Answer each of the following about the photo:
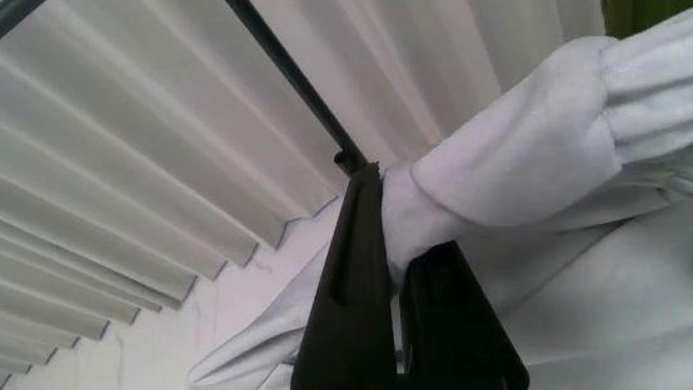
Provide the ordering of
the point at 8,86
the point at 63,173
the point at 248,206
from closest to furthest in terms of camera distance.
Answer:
the point at 8,86
the point at 63,173
the point at 248,206

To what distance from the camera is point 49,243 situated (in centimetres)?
140.0

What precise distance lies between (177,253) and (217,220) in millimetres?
228

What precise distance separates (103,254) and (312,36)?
1.10 m

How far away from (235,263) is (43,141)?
77.9 centimetres

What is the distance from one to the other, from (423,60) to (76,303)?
5.537 feet

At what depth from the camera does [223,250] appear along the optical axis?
1.59 meters

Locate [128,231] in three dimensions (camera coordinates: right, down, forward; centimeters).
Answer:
(-78.3, 13.3, 144.4)

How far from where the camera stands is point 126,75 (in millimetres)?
1068

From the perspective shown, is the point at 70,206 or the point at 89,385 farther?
the point at 89,385

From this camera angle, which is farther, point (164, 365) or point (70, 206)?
point (164, 365)

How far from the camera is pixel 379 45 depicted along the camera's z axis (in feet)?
3.74

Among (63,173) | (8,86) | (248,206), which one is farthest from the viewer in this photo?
(248,206)

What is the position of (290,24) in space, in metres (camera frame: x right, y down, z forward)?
(-0.148, -0.451, 1.061)

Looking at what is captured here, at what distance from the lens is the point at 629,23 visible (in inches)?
22.61

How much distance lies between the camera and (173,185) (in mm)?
1355

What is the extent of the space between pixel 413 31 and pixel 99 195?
43.69 inches

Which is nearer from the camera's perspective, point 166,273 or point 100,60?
point 100,60

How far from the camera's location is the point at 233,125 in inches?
49.39

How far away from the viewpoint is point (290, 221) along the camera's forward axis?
167.7 cm

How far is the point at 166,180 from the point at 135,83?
0.35 metres

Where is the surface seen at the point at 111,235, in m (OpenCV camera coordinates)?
(-0.842, 0.146, 1.443)

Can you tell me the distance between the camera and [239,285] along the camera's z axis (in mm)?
1633
